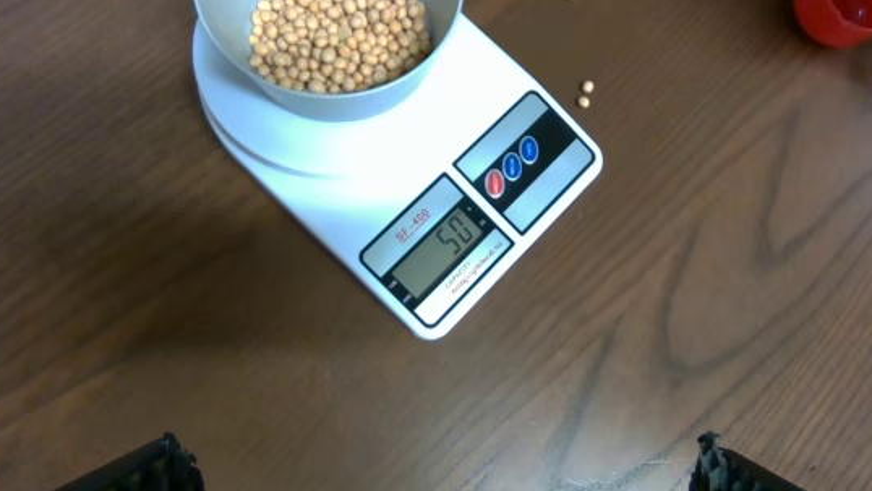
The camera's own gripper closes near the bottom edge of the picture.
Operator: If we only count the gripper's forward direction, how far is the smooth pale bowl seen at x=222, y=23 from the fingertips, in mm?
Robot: 196 millimetres.
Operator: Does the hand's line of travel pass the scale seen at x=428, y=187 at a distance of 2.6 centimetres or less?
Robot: Yes.
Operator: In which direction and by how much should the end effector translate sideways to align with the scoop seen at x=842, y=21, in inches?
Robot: Right 9.7 inches.
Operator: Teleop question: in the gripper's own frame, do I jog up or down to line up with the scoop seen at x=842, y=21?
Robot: Up.
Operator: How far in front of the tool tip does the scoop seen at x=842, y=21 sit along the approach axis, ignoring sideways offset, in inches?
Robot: 11.6 inches.
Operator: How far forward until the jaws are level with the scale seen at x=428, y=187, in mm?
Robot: 209 millimetres.
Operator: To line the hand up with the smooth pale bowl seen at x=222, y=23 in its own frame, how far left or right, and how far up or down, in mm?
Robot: Left 102 millimetres and up 77 millimetres.
